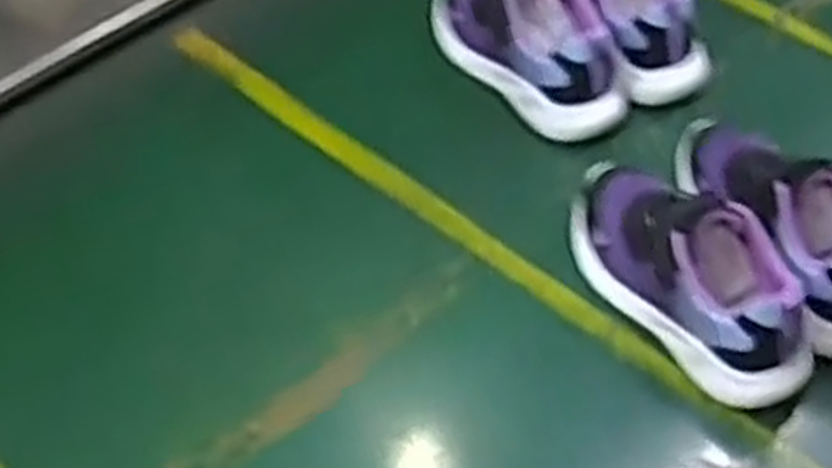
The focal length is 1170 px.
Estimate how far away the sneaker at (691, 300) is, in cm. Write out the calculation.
Opposite edges: (586, 172), (809, 377)
Physical size across the view ≈ 20.2 cm
Size in pixels = √((809 - 586)² + (377 - 172)²) = 303 px
Distance = focal length · physical size / size in pixels = 1170 · 20.2 / 303 = 78.0 cm
